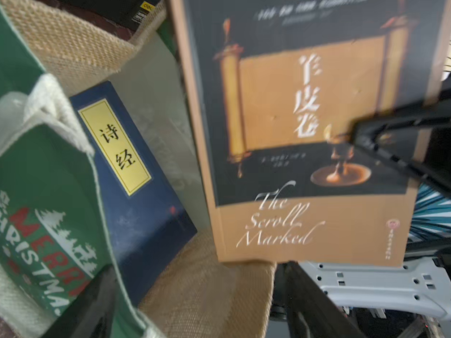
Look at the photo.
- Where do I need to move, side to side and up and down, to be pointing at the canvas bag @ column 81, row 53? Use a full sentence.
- 0.075 m to the left and 0.062 m up should do it.
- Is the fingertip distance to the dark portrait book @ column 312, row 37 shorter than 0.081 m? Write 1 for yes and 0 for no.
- 0
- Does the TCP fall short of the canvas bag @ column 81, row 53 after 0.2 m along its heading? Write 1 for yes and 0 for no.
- 0
